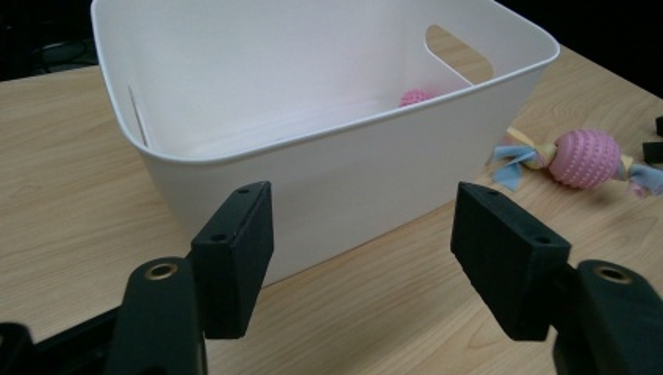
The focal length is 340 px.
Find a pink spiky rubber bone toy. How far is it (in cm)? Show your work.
Position in the image: (584, 160)
Endpoints: (577, 187), (581, 129)
Span in the image = sqrt((581 - 577)^2 + (187 - 129)^2) = 58 px
Real span: about 5.5 cm
Depth = focal length * real span / span in the image = 340 * 5.5 / 58 = 32.2 cm
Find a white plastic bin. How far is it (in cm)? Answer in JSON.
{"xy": [257, 85], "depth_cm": 31.4}
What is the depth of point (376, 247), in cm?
28.1
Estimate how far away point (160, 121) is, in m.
0.28
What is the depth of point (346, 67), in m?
0.35
